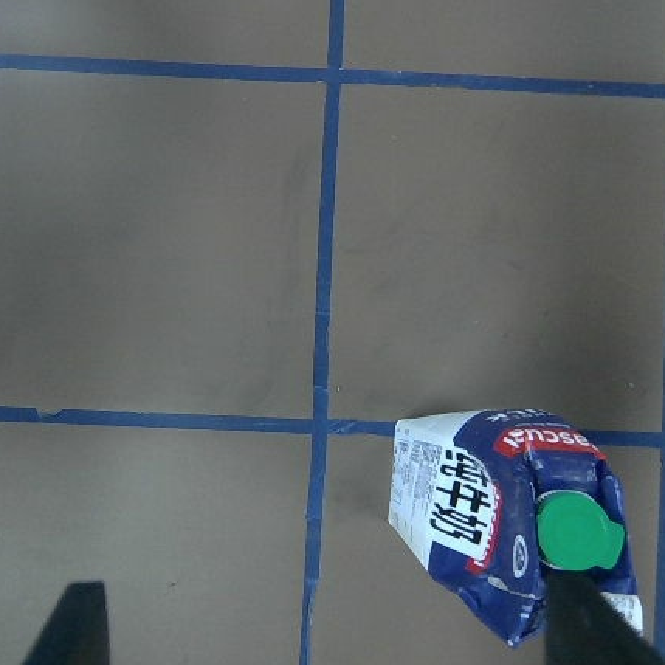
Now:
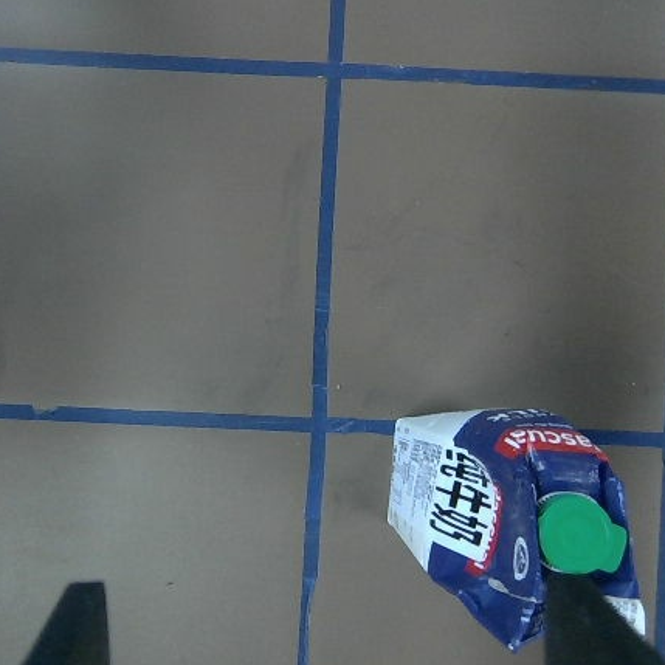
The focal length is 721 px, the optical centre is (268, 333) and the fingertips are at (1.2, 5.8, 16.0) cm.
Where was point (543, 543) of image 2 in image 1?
[542, 541]
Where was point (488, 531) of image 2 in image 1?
[488, 530]
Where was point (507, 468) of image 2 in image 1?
[506, 467]
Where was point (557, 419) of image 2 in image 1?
[555, 419]
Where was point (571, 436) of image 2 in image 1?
[569, 435]
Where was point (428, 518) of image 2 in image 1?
[428, 517]
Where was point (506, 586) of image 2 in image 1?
[505, 584]
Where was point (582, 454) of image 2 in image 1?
[579, 453]
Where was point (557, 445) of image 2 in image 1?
[555, 444]
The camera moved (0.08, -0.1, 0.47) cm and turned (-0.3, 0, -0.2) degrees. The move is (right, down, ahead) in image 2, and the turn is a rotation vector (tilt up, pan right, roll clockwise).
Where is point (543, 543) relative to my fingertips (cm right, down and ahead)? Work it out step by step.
Match in image 1: (542, 541)
Lens distortion: small
Without the rotation = (542, 541) rotated by (0.3, 0, 0.2) degrees = (541, 538)
Disparity in y = 538 - 543 = -5 px, too small to triangulate
Depth ≈ 28.6 cm
Right of the camera = (x - centre x) * depth / focal length = (543 - 268) * 28.6 / 721 = 10.9 cm
Down from the camera = (y - centre y) * depth / focal length = (543 - 333) * 28.6 / 721 = 8.3 cm
Offset = (right, down, depth) - fingertips = (10.9, 8.3, 28.6) - (1.2, 5.8, 16.0) = (9.7, 2.5, 12.6) cm
Between the fingers? no
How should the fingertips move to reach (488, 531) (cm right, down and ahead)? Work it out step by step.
Match in image 1: (488, 530)
Lens distortion: small
Without the rotation = (488, 530) rotated by (0.3, 0, 0.2) degrees = (487, 527)
Disparity in y = 527 - 531 = -4 px, too small to triangulate
Depth ≈ 31.1 cm
Right of the camera = (x - centre x) * depth / focal length = (488 - 268) * 31.1 / 721 = 9.5 cm
Down from the camera = (y - centre y) * depth / focal length = (531 - 333) * 31.1 / 721 = 8.5 cm
Offset = (right, down, depth) - fingertips = (9.5, 8.5, 31.1) - (1.2, 5.8, 16.0) = (8.3, 2.7, 15.1) cm
Between the fingers? no
